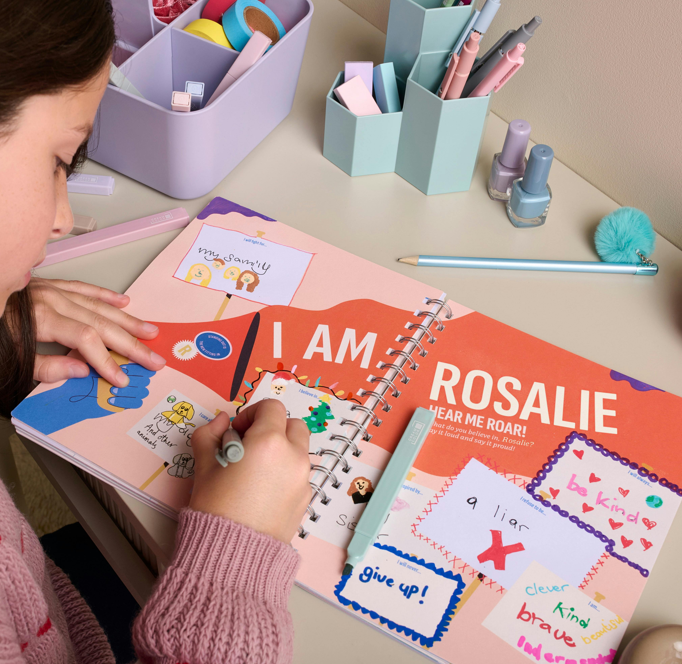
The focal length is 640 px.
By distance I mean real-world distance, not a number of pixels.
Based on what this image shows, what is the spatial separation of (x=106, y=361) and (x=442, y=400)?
11.5 inches

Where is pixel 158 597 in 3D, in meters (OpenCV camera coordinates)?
(-0.13, 0.19, 0.45)

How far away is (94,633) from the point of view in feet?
2.12

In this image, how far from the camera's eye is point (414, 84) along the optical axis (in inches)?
26.0

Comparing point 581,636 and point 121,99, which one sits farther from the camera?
point 121,99

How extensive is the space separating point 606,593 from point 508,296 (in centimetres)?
29

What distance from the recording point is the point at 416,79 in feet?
2.31

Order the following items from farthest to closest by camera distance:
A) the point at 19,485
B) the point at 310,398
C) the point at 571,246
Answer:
the point at 19,485 → the point at 571,246 → the point at 310,398

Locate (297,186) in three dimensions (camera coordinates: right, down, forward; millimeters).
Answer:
(-49, -166, 736)

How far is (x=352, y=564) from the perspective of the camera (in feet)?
1.54

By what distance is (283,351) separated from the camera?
1.91 feet

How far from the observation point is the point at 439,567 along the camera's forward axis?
47 cm

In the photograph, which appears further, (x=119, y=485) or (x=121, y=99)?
(x=121, y=99)

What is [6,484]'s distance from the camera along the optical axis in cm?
84

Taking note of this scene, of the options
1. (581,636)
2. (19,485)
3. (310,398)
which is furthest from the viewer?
(19,485)

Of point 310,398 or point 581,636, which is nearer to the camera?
point 581,636

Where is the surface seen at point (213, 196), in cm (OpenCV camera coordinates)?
(-14, -15, 72)

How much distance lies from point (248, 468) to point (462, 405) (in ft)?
0.64

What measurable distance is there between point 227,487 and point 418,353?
22 centimetres

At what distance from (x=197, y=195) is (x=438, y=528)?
434 millimetres

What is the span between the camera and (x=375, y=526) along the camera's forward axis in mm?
476

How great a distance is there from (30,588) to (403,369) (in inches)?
13.8

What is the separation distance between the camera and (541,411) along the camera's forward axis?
560mm
